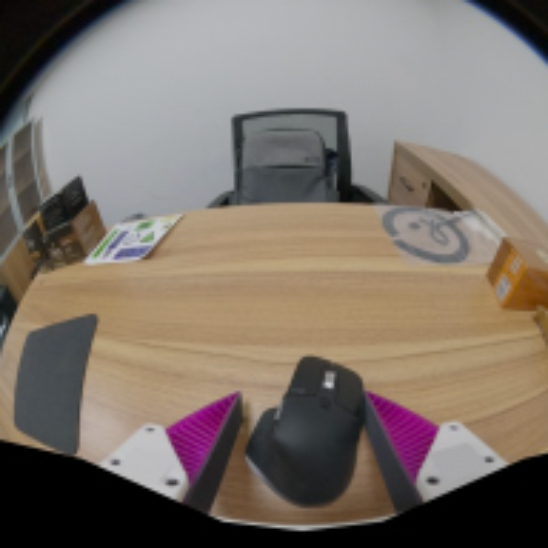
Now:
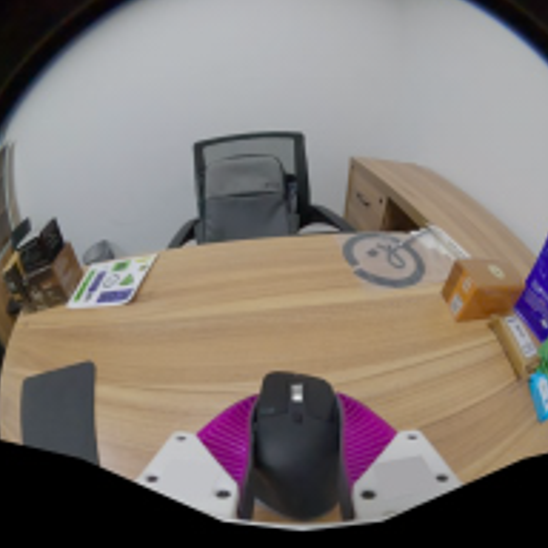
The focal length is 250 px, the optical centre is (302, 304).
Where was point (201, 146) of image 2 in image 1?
[239, 119]
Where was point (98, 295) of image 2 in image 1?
[116, 252]
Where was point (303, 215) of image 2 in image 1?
[344, 193]
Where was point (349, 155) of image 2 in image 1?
[393, 140]
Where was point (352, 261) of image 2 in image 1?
[392, 231]
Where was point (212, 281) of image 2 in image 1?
[235, 239]
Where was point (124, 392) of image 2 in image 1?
[120, 346]
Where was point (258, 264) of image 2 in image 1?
[288, 225]
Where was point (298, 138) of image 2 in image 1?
[340, 117]
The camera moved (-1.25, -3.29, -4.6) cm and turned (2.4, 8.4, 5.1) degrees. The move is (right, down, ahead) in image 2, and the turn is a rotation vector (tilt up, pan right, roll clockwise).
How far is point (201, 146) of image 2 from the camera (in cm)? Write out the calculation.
Same point in image 1: (239, 119)
Lens distortion: too large to triangulate
Depth ≈ 73.0 cm
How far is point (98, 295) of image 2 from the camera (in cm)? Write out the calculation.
Same point in image 1: (116, 252)
Lens distortion: too large to triangulate
Depth ≈ 35.4 cm
